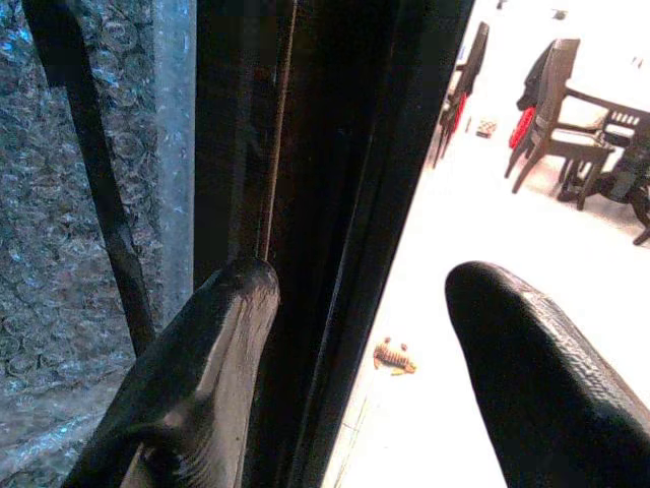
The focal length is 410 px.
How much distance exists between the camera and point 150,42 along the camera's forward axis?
0.433ft

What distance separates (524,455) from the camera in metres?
0.068

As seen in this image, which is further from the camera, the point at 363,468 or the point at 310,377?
the point at 363,468

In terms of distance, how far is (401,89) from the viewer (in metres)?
0.135

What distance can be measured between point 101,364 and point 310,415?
0.113 m

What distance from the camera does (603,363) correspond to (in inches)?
2.45

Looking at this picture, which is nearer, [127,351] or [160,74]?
[160,74]

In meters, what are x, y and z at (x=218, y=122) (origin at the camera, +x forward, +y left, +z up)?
(0.130, 0.033, 0.038)

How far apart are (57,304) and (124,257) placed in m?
0.036

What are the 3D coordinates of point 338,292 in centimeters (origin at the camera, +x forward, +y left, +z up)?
(18.1, -0.7, -2.3)

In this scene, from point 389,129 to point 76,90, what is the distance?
109 millimetres

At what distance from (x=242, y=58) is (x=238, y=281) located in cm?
7.1

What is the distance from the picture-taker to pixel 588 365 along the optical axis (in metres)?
0.061

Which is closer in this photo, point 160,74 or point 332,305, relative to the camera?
point 160,74

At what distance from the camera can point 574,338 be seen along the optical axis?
0.217ft

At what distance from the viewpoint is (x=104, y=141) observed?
14.8 cm

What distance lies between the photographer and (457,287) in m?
0.100
